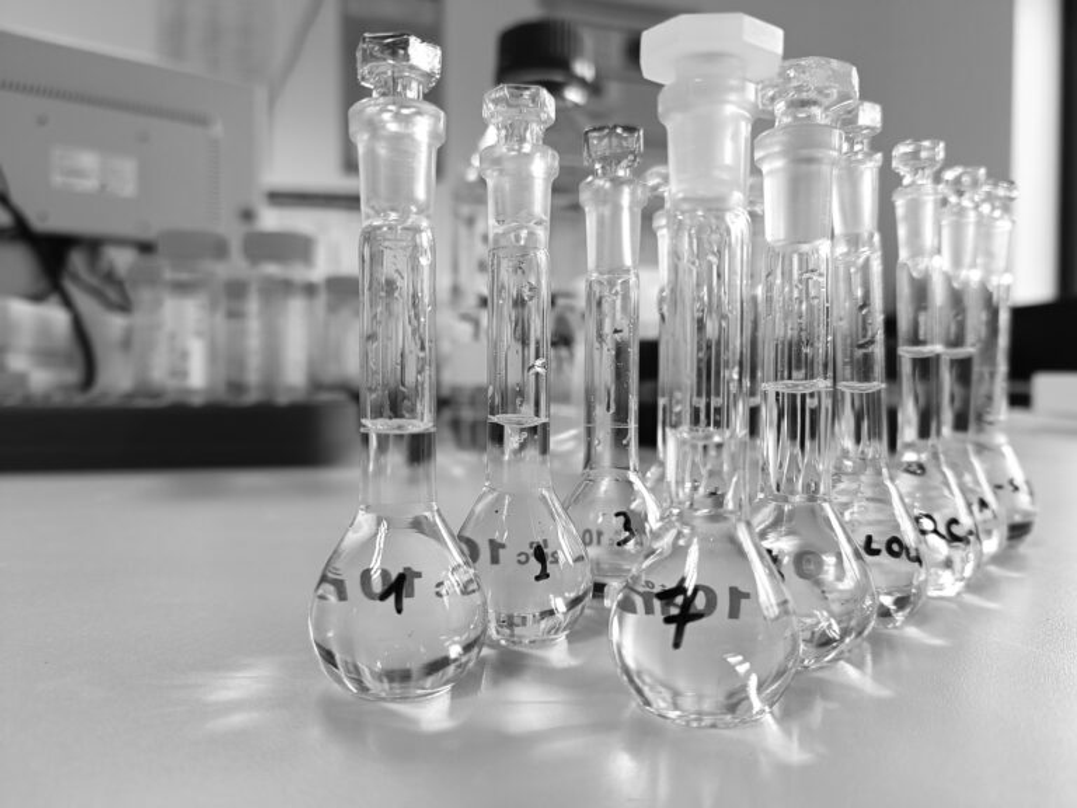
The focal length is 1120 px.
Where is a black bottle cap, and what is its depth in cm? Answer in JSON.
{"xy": [547, 58], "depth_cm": 60.8}
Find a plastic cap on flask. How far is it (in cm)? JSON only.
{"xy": [710, 96], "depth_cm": 16.3}
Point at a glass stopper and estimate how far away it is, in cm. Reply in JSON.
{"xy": [811, 90], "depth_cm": 17.7}
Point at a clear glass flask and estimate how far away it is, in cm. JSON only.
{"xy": [706, 536], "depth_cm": 16.8}
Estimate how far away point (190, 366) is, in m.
0.527
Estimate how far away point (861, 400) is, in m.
0.213
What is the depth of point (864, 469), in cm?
21.0
